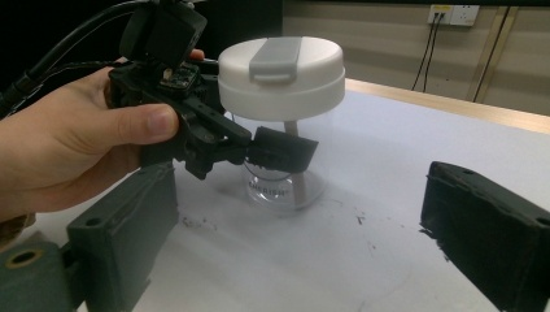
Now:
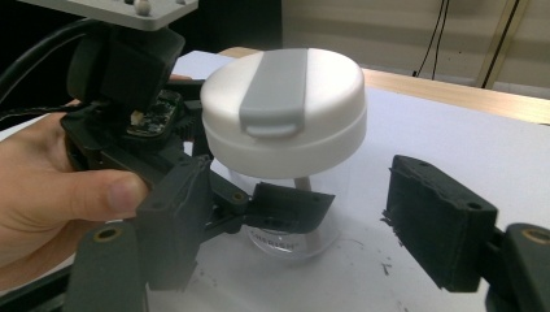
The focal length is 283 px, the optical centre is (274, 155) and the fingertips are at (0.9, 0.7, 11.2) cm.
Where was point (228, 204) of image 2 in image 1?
[236, 136]
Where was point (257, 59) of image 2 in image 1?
[263, 40]
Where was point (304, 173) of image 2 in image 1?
[294, 116]
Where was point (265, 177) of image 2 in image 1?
[264, 119]
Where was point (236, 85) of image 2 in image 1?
[247, 52]
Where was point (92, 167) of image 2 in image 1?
[133, 104]
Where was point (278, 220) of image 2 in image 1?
[273, 154]
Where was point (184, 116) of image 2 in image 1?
[200, 84]
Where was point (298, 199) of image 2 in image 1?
[289, 139]
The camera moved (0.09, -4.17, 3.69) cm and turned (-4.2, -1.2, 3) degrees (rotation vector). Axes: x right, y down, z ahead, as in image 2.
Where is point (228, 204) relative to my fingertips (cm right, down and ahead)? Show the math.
Match in image 1: (236, 136)
Lens distortion: small
With the camera's turn undone = (236, 136) rotated by (4.2, 1.2, -3) degrees = (240, 117)
Disparity in y = 117 - 204 = -87 px
Pixels from centre = 117 - 155 = -38 px
Depth = (focal length · move down - pixels from centre · move ahead) / disparity = (283 · (-4.17) - (-38) · 3.69) / (-87) = (-1180.11 - (-140.22)) / (-87) = -1039.89 / (-87) = 12.0 cm
Right of the camera = (x - centre x) · depth / focal length = (228 - 274) · 12.0 / 283 = -2.0 cm
Down from the camera = (y - centre y) · depth / focal length = (204 - 155) · 12.0 / 283 = 2.1 cm
Offset = (right, down, depth) - fingertips = (-2.0, 2.1, 12.0) - (0.9, 0.7, 11.2) = (-2.9, 1.4, 0.8) cm
Would the fingertips close on that exact spot? maybe
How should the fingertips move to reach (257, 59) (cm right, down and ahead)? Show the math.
Match in image 1: (263, 40)
Lens distortion: small
With the camera's turn undone = (263, 40) rotated by (4.2, 1.2, -3) degrees = (262, 16)
Disparity in y = 16 - 59 = -43 px
Pixels from centre = 16 - 155 = -139 px
Depth = (focal length · move down - pixels from centre · move ahead) / disparity = (283 · (-4.17) - (-139) · 3.69) / (-43) = (-1180.11 - (-512.91)) / (-43) = -667.2 / (-43) = 15.5 cm
Right of the camera = (x - centre x) · depth / focal length = (257 - 274) · 15.5 / 283 = -0.9 cm
Down from the camera = (y - centre y) · depth / focal length = (59 - 155) · 15.5 / 283 = -5.3 cm
Offset = (right, down, depth) - fingertips = (-0.9, -5.3, 15.5) - (0.9, 0.7, 11.2) = (-1.8, -6.0, 4.3) cm
Would the fingertips close on that exact spot? no
